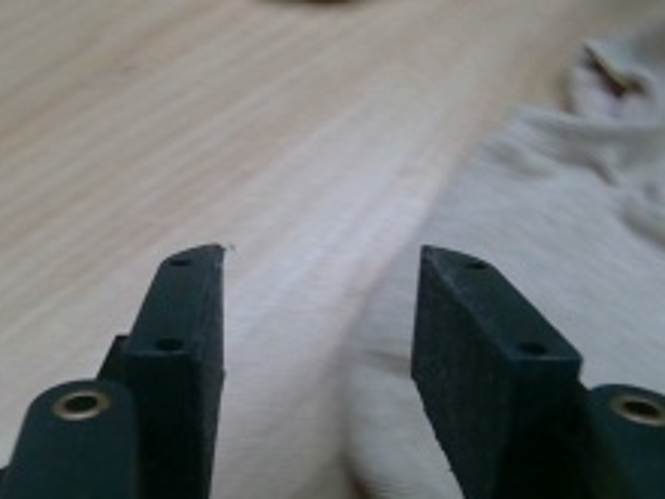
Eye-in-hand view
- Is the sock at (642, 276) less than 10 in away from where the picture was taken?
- Yes.
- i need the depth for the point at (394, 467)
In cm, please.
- 13.6 cm.
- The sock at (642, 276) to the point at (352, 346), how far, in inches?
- 2.8 in.
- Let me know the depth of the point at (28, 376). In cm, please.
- 14.5 cm.
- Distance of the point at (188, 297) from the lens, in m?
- 0.085 m.
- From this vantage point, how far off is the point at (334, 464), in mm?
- 137 mm.
